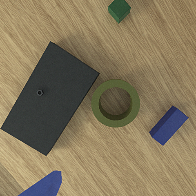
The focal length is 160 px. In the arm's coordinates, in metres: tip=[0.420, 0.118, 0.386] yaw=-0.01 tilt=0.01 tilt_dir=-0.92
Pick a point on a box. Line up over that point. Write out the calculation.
Box: pixel (55, 102)
Where the gripper would land: (118, 100)
Offset right in the image ~ -0.148 m
Offset up in the image ~ 0.001 m
Image right, in the arm's axes = (cos(yaw), sin(yaw)) = (cos(-0.01), sin(-0.01)) = (1.000, -0.010)
Image up, in the arm's axes = (-sin(yaw), cos(yaw)) = (0.010, 1.000)
Move = offset right * image right + offset up * image up = -0.148 * (1.000, -0.010) + 0.001 * (0.010, 1.000) = (-0.148, 0.002) m
Target = tip + move = (0.420, 0.118) + (-0.148, 0.002) = (0.272, 0.120) m
Distance to move = sqrt((-0.148)**2 + 0.002**2) = 0.148 m
Lined up already (within 0.02 m)? 0.148 >= 0.02, so no
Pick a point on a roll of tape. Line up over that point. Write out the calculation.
Roll of tape: pixel (117, 118)
Where the gripper would land: (118, 100)
Offset right in the image ~ -0.003 m
Offset up in the image ~ -0.036 m
Image right, in the arm's axes = (cos(yaw), sin(yaw)) = (cos(-0.01), sin(-0.01)) = (1.000, -0.010)
Image up, in the arm's axes = (-sin(yaw), cos(yaw)) = (0.010, 1.000)
Move = offset right * image right + offset up * image up = -0.003 * (1.000, -0.010) + (-0.036) * (0.010, 1.000) = (-0.003, -0.036) m
Target = tip + move = (0.420, 0.118) + (-0.003, -0.036) = (0.417, 0.082) m
Distance to move = sqrt((-0.003)**2 + (-0.036)**2) = 0.036 m
Lined up already (within 0.02 m)? 0.036 >= 0.02, so no
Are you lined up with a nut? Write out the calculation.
Nut: pixel (38, 93)
Where the gripper would land: (118, 100)
Offset right in the image ~ -0.185 m
Offset up in the image ~ 0.021 m
Image right, in the arm's axes = (cos(yaw), sin(yaw)) = (cos(-0.01), sin(-0.01)) = (1.000, -0.010)
Image up, in the arm's axes = (-sin(yaw), cos(yaw)) = (0.010, 1.000)
Move = offset right * image right + offset up * image up = -0.185 * (1.000, -0.010) + 0.021 * (0.010, 1.000) = (-0.185, 0.023) m
Target = tip + move = (0.420, 0.118) + (-0.185, 0.023) = (0.235, 0.141) m
Distance to move = sqrt((-0.185)**2 + 0.023**2) = 0.186 m
Lined up (within 0.02 m)? 0.186 >= 0.02, so no
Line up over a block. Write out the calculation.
Block: pixel (168, 125)
Where the gripper would land: (118, 100)
Offset right in the image ~ 0.118 m
Offset up in the image ~ -0.051 m
Image right, in the arm's axes = (cos(yaw), sin(yaw)) = (cos(-0.01), sin(-0.01)) = (1.000, -0.010)
Image up, in the arm's axes = (-sin(yaw), cos(yaw)) = (0.010, 1.000)
Move = offset right * image right + offset up * image up = 0.118 * (1.000, -0.010) + (-0.051) * (0.010, 1.000) = (0.117, -0.052) m
Target = tip + move = (0.420, 0.118) + (0.117, -0.052) = (0.537, 0.066) m
Distance to move = sqrt(0.117**2 + (-0.052)**2) = 0.128 m
Lined up already (within 0.02 m)? 0.128 >= 0.02, so no
